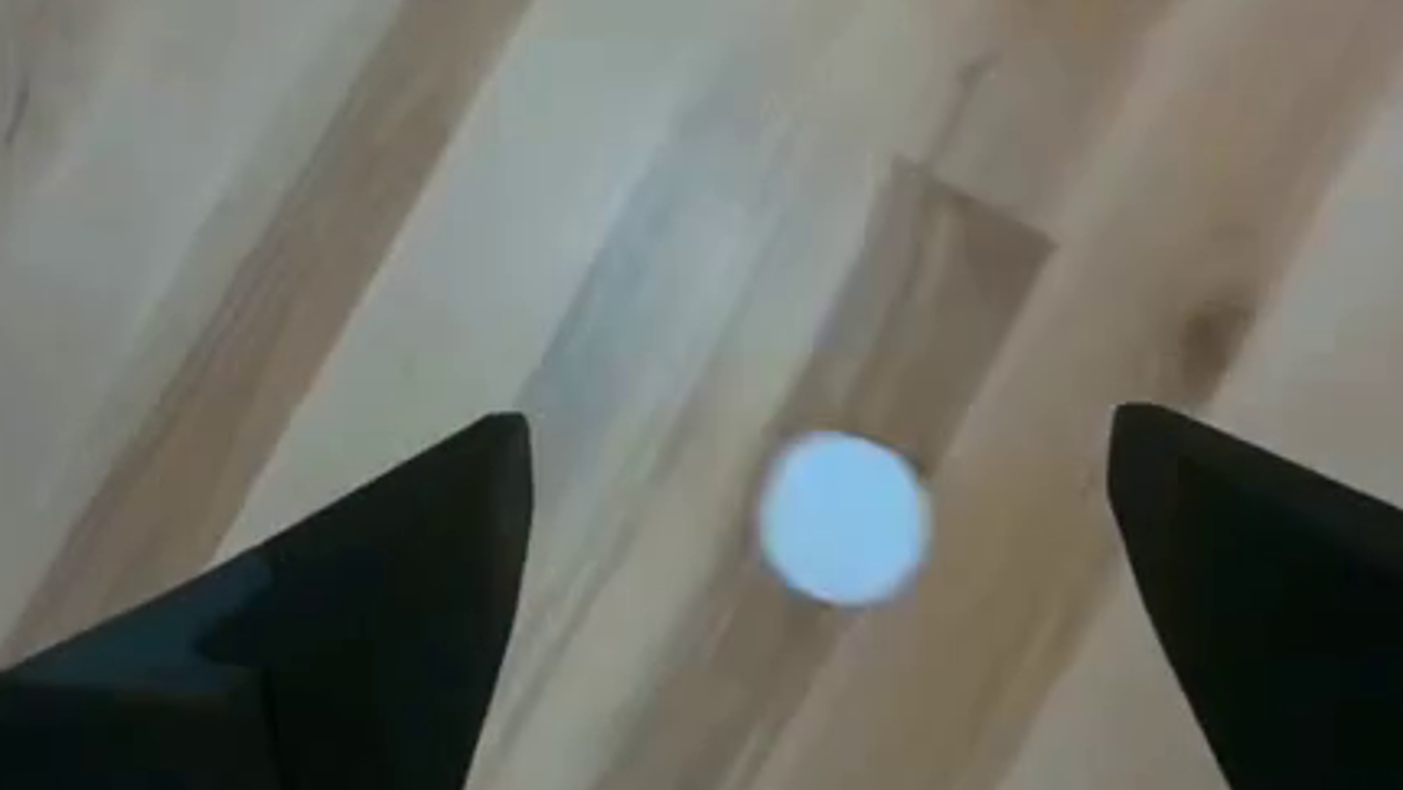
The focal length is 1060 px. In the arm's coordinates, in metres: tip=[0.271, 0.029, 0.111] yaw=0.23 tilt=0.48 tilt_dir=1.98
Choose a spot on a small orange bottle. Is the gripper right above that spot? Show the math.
Small orange bottle: pixel (843, 514)
Spot straight below the gripper: (816, 437)
Error right in the picture ≈ 0.004 m
Error up in the picture ≈ -0.012 m
Picture right, in the arm's axes = (cos(yaw), sin(yaw)) = (cos(0.23), sin(0.23)) = (0.974, 0.228)
Picture up, in the arm's axes = (-sin(yaw), cos(yaw)) = (-0.228, 0.974)
Move = error right * picture right + error up * picture up = 0.004 * (0.974, 0.228) + (-0.012) * (-0.228, 0.974) = (0.007, -0.011) m
New position = tip + move = (0.271, 0.029) + (0.007, -0.011) = (0.278, 0.018) m
Length of the move = sqrt(0.007^2 + (-0.011)^2) = 0.013 m
Lined up (within 0.02 m)? 0.013 < 0.02, so yes
